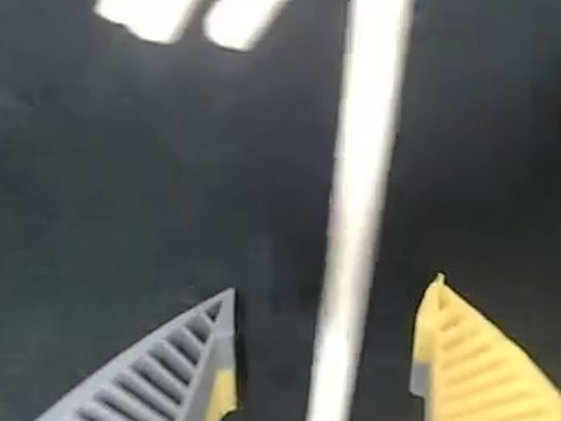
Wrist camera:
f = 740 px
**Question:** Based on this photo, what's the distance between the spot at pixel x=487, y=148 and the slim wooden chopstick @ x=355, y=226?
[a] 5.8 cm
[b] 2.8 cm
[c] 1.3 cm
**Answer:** b

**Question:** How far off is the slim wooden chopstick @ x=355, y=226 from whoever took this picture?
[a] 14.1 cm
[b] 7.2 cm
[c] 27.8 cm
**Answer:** a

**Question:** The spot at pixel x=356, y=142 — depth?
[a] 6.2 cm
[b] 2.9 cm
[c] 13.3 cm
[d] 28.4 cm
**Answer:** c

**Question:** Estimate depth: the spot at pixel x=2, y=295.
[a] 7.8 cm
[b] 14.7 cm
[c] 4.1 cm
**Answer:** b

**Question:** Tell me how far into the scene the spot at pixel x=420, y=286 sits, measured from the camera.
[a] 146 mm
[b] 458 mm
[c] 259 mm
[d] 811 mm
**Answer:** a

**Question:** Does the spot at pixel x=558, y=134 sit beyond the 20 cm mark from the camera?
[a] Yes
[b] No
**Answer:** b

